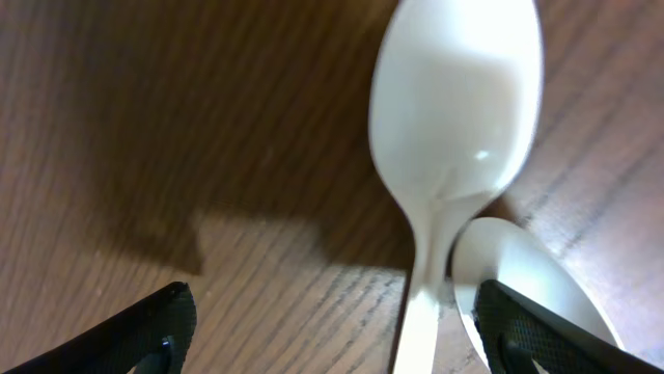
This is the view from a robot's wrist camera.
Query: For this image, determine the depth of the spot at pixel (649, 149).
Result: ~3.1 in
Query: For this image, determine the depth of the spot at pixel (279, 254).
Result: ~4.0 in
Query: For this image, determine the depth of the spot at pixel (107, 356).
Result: ~2.4 in
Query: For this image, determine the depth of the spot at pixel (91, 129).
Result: ~3.8 in
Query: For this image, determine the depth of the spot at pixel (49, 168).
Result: ~4.0 in
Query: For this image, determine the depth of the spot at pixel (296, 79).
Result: ~3.3 in
